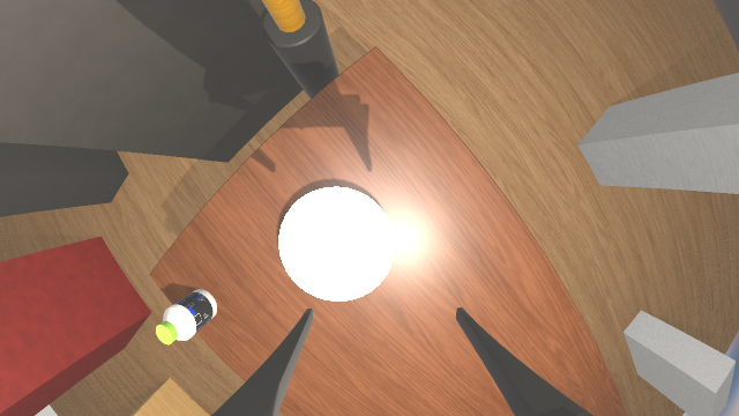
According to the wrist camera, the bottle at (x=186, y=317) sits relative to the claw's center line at 0.11 m down.
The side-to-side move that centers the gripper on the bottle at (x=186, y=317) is 0.26 m to the left.
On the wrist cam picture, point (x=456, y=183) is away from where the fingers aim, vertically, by 0.07 m up.
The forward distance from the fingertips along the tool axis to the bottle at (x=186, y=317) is 0.18 m.
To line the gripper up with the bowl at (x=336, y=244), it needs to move 0.05 m to the left.
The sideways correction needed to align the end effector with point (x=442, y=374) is 0.11 m to the right.
